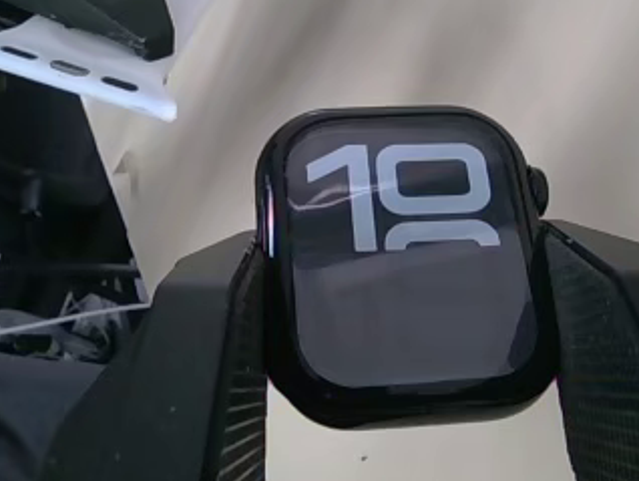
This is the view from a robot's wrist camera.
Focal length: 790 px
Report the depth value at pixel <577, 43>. Looks like 15.6cm.
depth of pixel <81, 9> Its depth is about 10.5cm.
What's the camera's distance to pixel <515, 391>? It's about 9.0cm away.
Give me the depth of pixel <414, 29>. Around 20.4cm.
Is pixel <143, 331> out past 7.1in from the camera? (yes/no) No
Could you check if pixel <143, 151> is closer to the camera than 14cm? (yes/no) No
